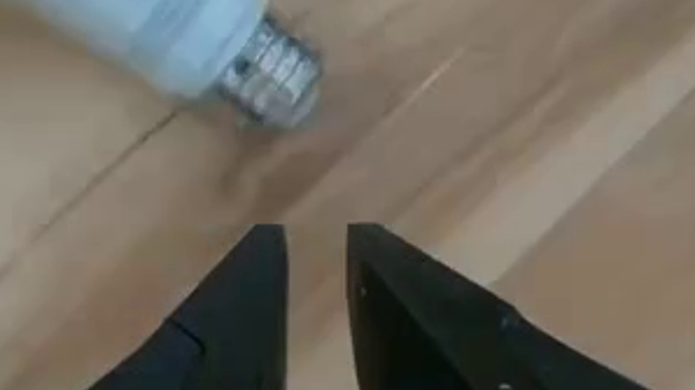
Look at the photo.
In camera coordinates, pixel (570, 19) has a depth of 7.4 in.
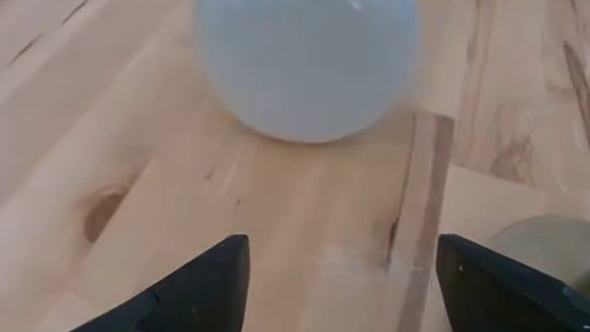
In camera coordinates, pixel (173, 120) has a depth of 8.5 in.
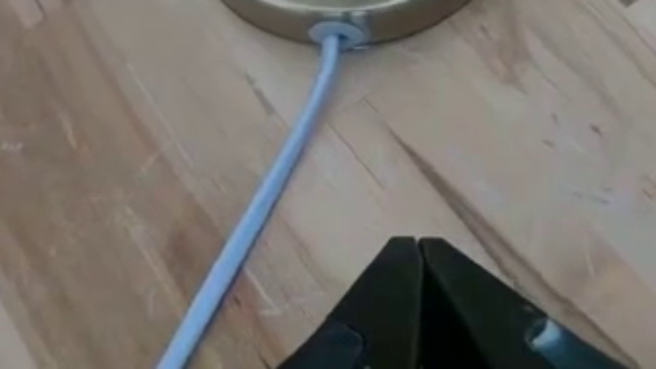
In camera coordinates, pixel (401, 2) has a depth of 6.0 in.
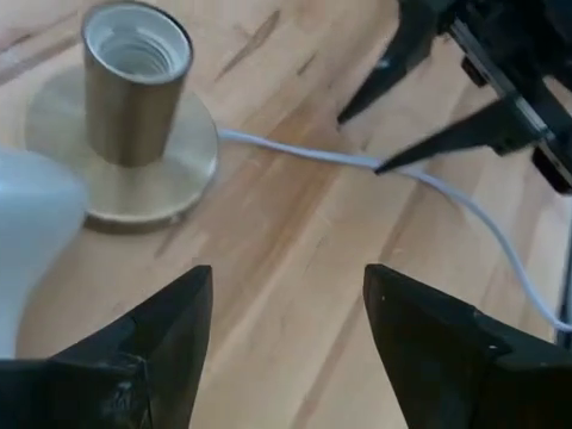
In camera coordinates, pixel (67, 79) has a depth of 8.1 in.
